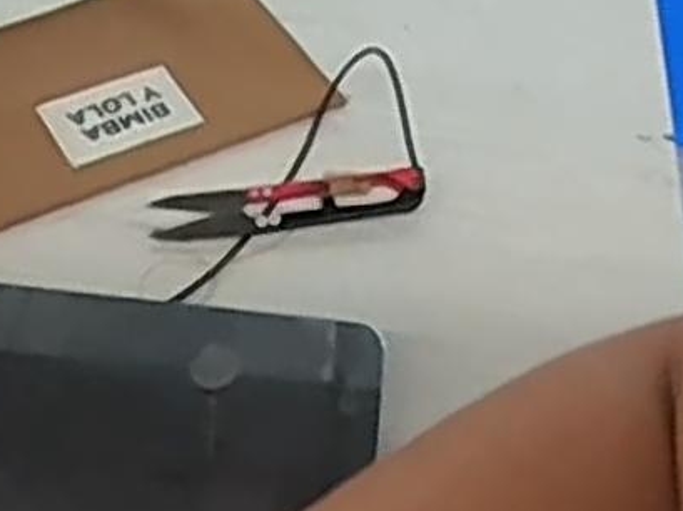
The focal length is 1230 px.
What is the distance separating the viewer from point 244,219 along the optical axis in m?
0.469

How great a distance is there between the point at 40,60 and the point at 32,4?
53 millimetres

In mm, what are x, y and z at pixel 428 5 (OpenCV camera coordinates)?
(40, -115, 566)

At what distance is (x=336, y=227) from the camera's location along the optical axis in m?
0.473

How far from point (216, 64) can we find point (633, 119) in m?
0.180

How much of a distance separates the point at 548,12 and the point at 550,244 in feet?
0.455

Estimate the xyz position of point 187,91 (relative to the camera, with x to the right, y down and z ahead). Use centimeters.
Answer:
(-6.5, -7.0, 51.5)

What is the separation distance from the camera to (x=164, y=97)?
0.510 meters

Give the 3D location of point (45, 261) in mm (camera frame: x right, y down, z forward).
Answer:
(-109, 2, 448)

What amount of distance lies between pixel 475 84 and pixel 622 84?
0.219 feet

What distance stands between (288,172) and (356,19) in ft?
0.332

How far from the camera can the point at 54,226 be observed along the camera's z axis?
1.521 ft

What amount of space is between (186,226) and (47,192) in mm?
58

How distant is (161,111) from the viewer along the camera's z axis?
1.659 ft

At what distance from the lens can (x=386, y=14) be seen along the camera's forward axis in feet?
1.827

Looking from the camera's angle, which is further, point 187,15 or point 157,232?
point 187,15

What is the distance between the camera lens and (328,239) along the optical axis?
0.469m

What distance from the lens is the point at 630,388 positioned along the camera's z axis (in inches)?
12.13

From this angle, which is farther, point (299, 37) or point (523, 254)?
point (299, 37)

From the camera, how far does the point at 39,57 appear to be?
1.722 ft

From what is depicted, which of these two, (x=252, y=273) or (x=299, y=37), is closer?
(x=252, y=273)
